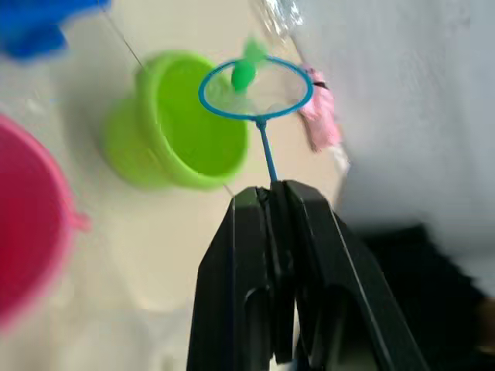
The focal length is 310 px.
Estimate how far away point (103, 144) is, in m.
0.27
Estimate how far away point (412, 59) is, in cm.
61.8
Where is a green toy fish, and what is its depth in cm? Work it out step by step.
Pixel: (246, 69)
Edge pixels: (236, 61), (256, 71)
Span in the image = √((256 − 236)² + (71 − 61)²) = 22 px
True span ≈ 1.6 cm
Distance = focal length × true span / span in the image = 310 × 1.6 / 22 = 22.5 cm
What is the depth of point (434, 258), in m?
0.84
